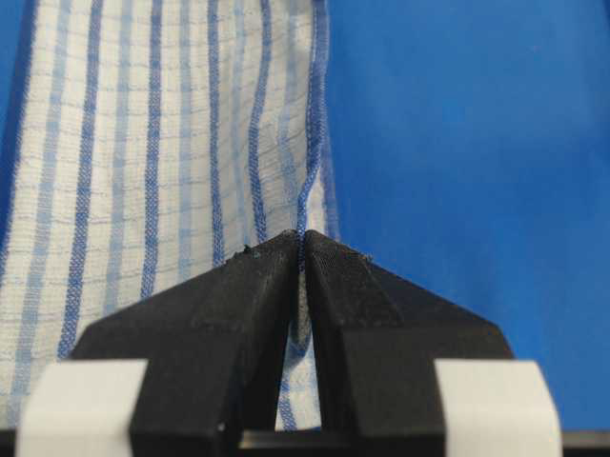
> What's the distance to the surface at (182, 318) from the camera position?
9.6 cm
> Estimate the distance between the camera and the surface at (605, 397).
26.5 cm
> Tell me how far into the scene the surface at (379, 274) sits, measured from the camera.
12.1 cm
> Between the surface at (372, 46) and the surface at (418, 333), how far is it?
25.3 cm
